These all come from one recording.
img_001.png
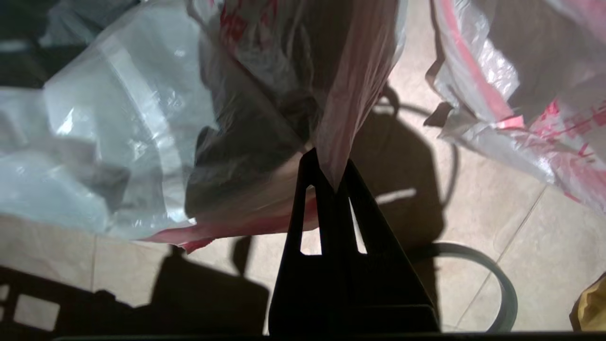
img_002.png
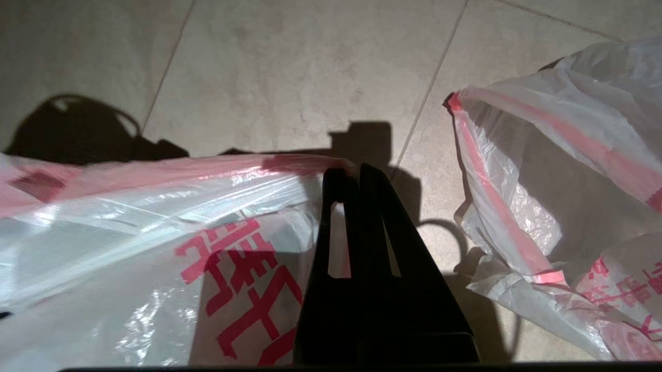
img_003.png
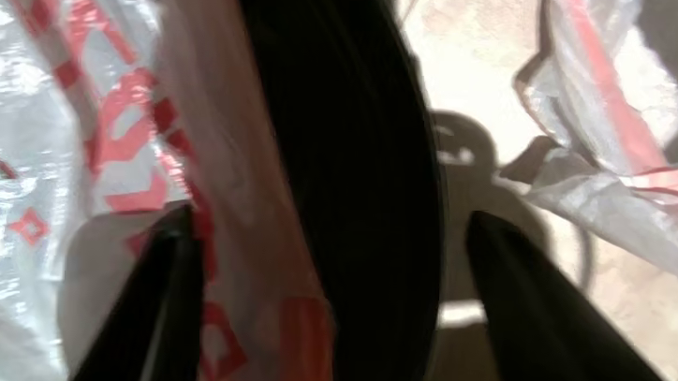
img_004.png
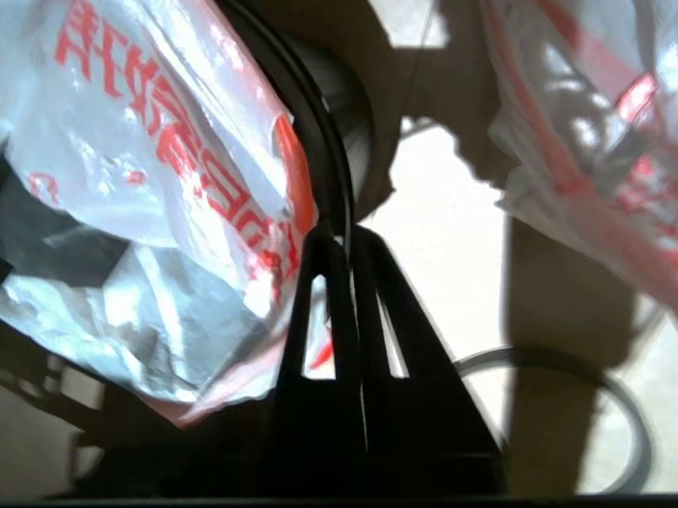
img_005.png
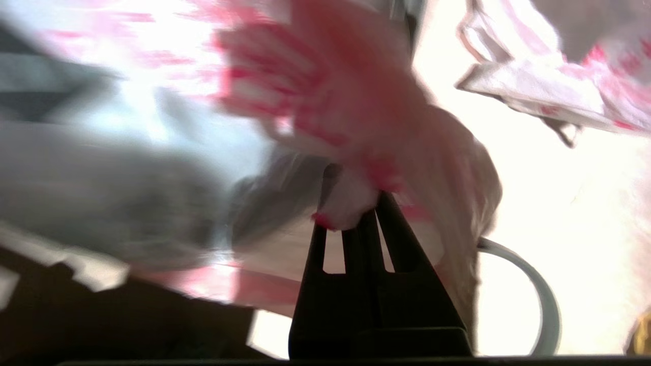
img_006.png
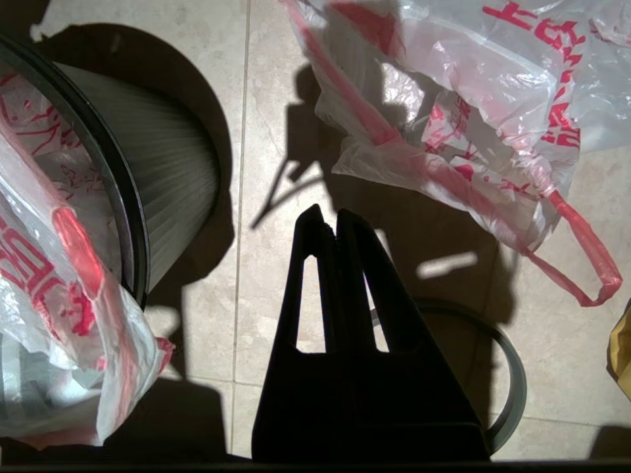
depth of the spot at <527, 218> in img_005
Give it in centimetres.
41.0cm
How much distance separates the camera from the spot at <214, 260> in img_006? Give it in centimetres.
52.0cm
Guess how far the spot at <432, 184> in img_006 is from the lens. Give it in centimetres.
33.0cm
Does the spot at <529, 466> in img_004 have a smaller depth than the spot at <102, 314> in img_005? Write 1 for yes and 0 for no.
0
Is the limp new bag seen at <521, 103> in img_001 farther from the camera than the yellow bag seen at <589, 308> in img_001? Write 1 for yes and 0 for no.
0
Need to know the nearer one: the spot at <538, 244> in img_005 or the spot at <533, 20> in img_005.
the spot at <533, 20> in img_005
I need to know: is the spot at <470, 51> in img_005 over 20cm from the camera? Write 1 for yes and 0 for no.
1
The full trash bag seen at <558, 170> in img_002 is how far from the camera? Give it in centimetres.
35.4cm
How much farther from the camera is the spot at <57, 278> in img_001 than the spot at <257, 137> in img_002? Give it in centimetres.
10.3cm
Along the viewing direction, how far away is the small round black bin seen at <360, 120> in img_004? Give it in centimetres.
46.0cm
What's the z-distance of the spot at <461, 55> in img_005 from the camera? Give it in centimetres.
37.5cm
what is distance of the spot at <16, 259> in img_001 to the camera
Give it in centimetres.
48.8cm
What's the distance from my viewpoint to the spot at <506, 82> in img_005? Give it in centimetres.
30.3cm
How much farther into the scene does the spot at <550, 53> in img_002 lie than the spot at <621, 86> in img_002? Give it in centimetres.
14.3cm
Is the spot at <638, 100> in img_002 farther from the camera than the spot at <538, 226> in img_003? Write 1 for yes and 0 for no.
0
